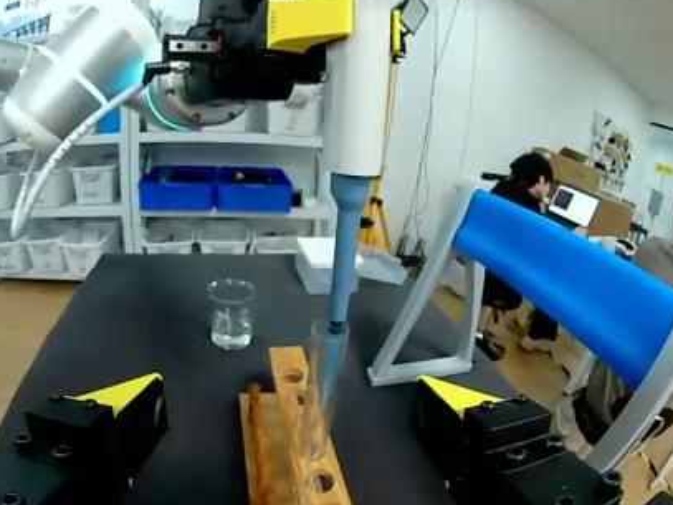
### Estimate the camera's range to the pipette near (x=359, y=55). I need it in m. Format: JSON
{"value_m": 0.13}

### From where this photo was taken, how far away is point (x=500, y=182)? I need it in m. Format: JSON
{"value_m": 1.71}

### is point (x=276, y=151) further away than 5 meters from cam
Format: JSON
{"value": false}

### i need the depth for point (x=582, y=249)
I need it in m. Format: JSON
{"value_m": 0.23}

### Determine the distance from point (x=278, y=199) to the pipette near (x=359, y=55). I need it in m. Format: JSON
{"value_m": 1.78}

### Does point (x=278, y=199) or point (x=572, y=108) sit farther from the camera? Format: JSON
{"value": "point (x=572, y=108)"}

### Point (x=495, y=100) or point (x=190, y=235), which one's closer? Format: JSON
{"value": "point (x=190, y=235)"}

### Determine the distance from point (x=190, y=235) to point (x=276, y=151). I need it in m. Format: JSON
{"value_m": 0.83}

